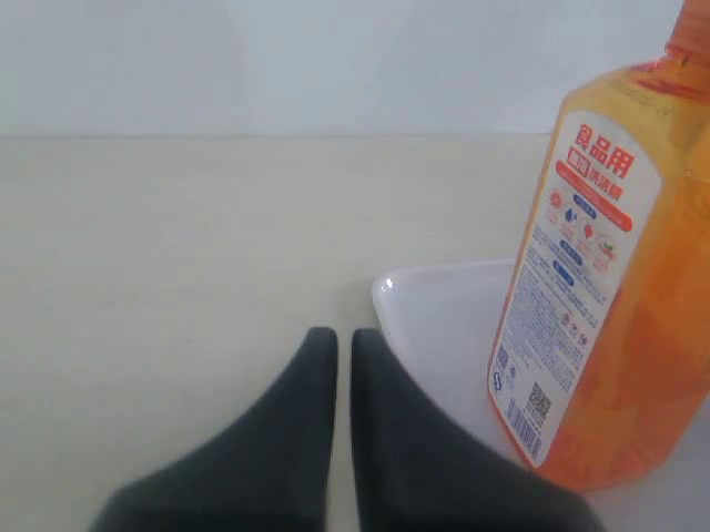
Where along the depth axis is pixel 435,49, counting from the camera? about 623 mm
Give the range difference of pixel 236,178 relative to pixel 661,118. about 385 mm
Compute the norm of the vector from pixel 236,178 to pixel 227,273. about 167 mm
Tell me if pixel 306,59 is beyond 1000 mm from the camera. no
Looking at this photo, what's the depth of pixel 66,309? about 392 mm
Estimate the distance between the camera and pixel 681,36. about 201 mm
